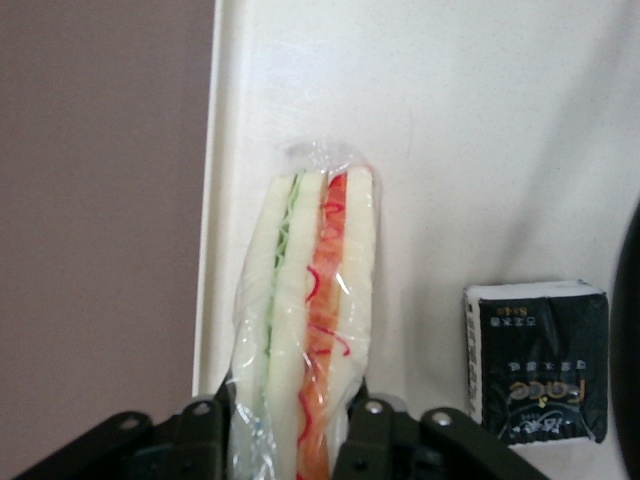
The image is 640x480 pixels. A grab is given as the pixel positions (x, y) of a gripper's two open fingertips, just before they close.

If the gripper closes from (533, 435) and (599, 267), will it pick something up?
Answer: Yes

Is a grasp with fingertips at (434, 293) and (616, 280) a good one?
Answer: Yes

